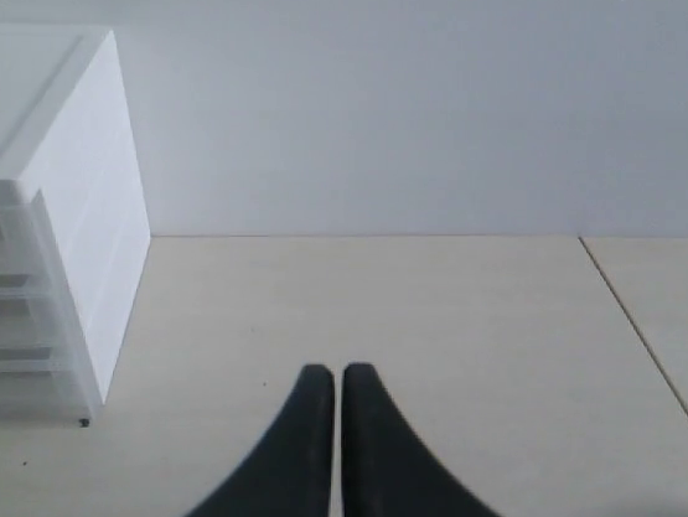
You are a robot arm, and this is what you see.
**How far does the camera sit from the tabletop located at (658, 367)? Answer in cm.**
about 58.6 cm

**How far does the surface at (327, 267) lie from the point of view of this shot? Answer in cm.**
about 67.8 cm

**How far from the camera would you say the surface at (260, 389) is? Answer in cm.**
about 54.3 cm

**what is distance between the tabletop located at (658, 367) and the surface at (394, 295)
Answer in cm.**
about 26.0 cm

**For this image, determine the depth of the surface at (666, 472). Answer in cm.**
about 49.9 cm

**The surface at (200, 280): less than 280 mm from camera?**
nope

